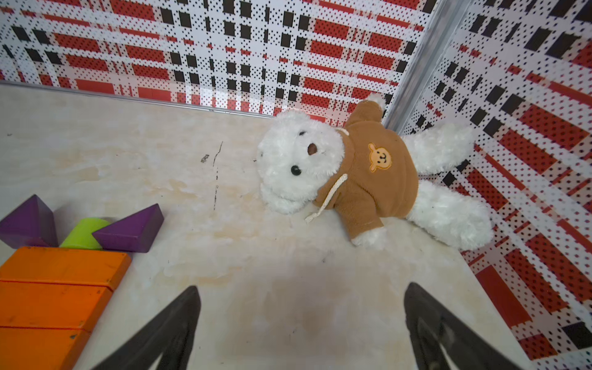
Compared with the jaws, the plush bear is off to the right.
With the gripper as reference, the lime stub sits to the left.
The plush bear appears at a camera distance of 0.266m.
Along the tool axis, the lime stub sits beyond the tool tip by 0.097m.
